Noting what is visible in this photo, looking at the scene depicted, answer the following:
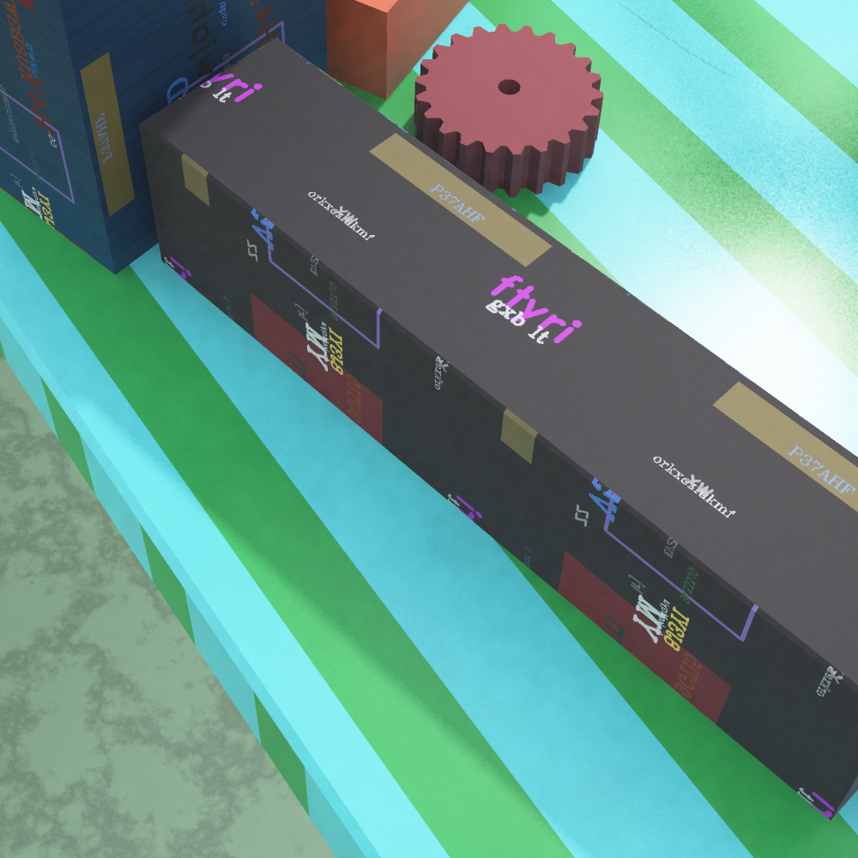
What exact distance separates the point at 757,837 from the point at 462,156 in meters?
0.179

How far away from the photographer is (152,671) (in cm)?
132.3

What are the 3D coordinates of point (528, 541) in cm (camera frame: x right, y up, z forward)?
(2.1, -2.3, 33.3)

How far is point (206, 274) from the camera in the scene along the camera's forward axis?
14.69 inches

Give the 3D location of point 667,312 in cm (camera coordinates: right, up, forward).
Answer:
(5.7, 2.8, 38.4)

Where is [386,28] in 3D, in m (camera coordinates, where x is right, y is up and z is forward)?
(-0.011, 0.101, 0.404)

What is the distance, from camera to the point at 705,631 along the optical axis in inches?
11.88

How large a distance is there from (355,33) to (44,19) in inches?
4.11

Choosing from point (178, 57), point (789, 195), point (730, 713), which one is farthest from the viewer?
point (789, 195)

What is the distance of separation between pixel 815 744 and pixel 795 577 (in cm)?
3.3

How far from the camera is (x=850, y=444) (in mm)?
363

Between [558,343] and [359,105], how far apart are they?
0.078m

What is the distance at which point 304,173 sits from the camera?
1.124ft

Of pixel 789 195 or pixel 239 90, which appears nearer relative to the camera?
pixel 239 90

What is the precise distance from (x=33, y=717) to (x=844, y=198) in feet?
3.372

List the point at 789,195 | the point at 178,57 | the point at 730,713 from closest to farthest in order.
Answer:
the point at 730,713, the point at 178,57, the point at 789,195

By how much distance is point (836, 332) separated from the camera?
0.382 metres

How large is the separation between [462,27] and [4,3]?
0.146 meters

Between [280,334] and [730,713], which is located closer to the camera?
[730,713]

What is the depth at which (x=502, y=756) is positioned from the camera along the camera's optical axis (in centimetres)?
31.7

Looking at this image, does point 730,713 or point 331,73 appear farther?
point 331,73

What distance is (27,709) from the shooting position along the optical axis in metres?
1.300

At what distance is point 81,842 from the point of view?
1237 millimetres
